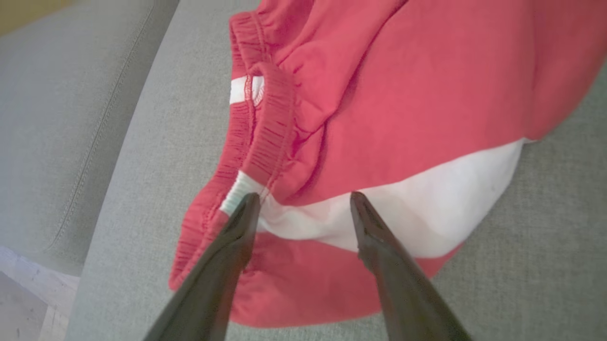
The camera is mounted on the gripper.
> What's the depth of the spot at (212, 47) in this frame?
Roughly 23.5 cm.
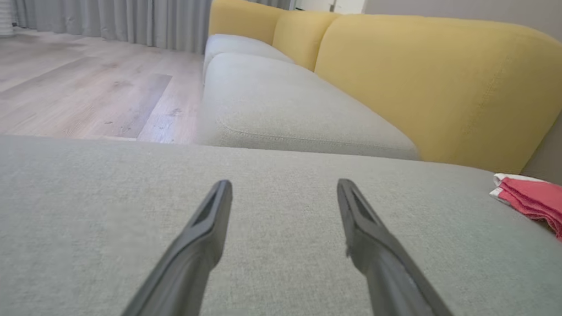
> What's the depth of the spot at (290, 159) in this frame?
Roughly 38.7 cm.
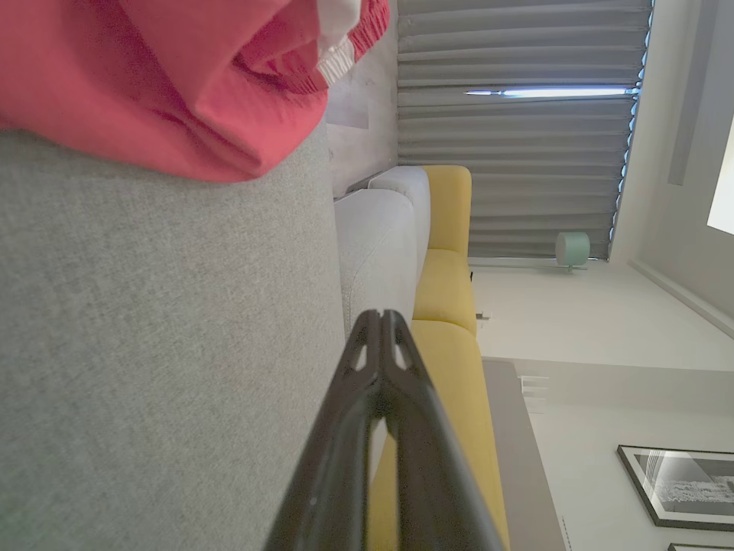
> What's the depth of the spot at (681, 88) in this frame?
Roughly 297.7 cm.
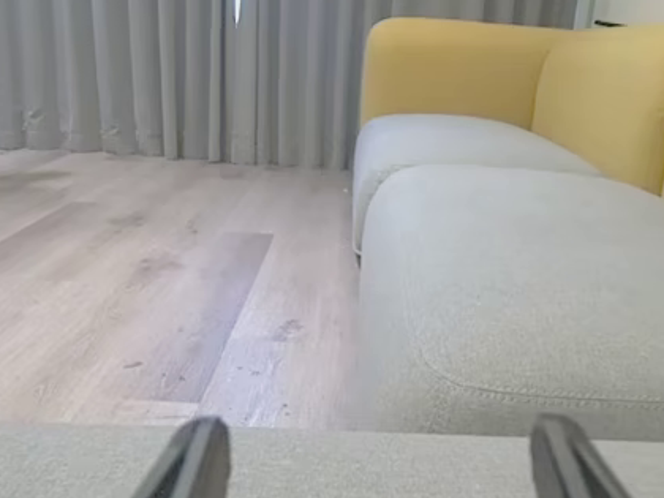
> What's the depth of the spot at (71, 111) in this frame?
Roughly 377.1 cm.
